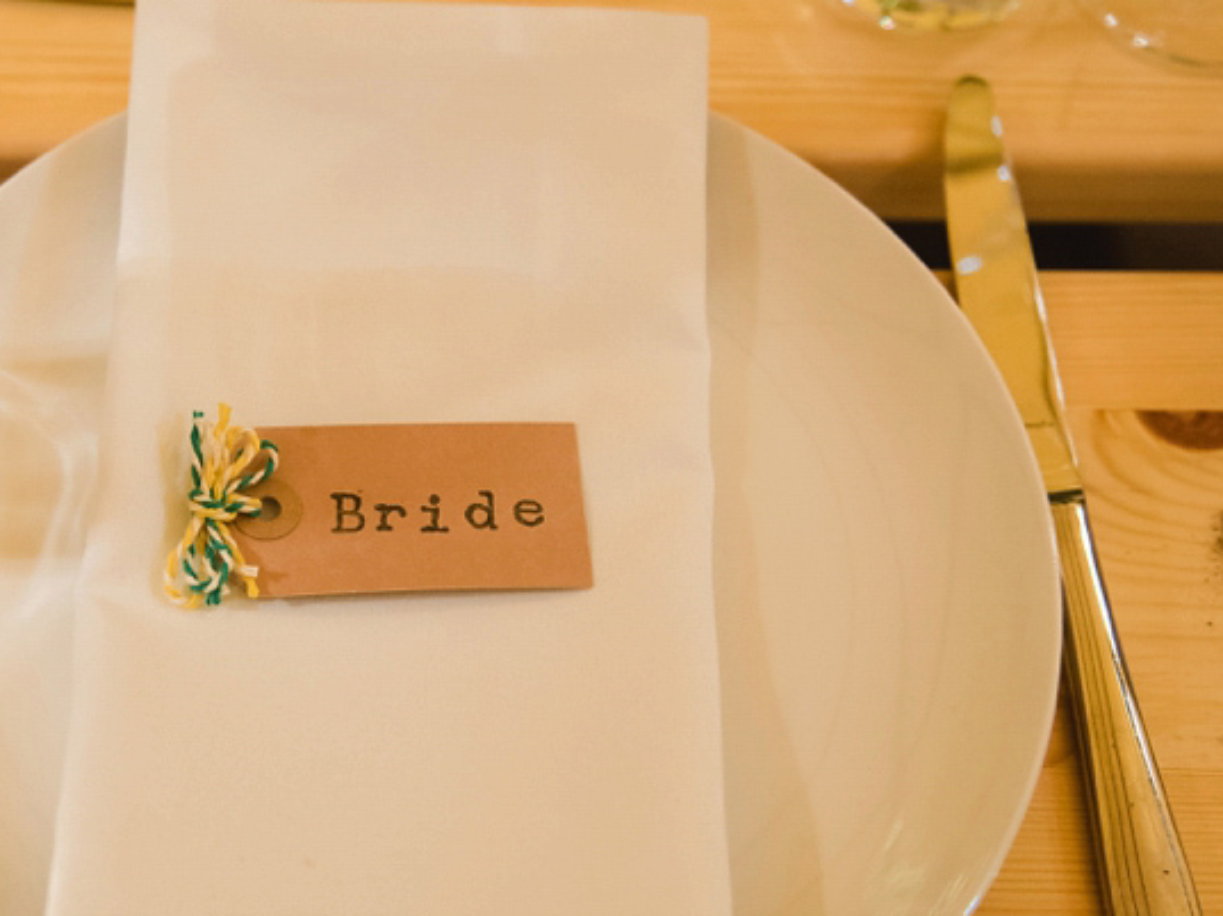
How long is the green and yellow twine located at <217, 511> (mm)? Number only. 40
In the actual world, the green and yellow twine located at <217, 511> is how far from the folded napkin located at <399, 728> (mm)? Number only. 56
